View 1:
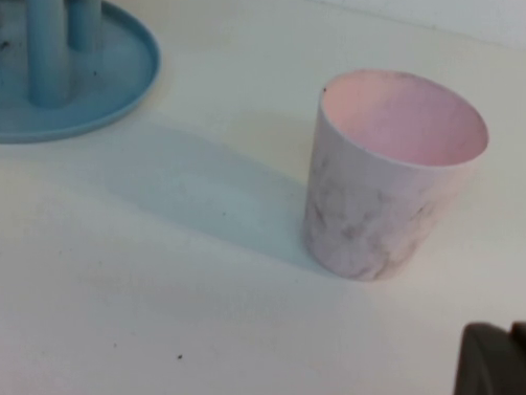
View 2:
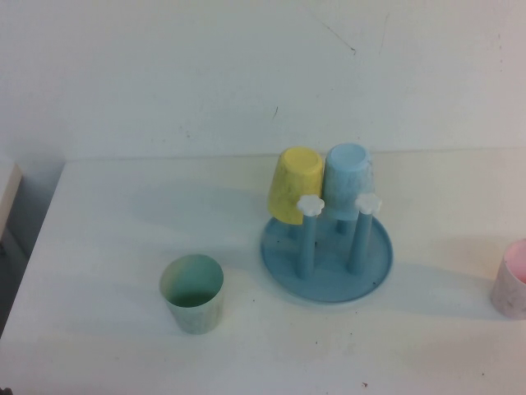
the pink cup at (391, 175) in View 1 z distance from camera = 277 millimeters
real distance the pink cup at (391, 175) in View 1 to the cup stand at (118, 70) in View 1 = 242 millimeters
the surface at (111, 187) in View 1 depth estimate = 358 millimeters
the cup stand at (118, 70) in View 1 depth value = 443 millimeters
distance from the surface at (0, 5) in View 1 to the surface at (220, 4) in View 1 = 176 millimeters
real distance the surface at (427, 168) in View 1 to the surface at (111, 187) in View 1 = 178 millimeters
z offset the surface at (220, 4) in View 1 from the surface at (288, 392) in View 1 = 262 millimeters
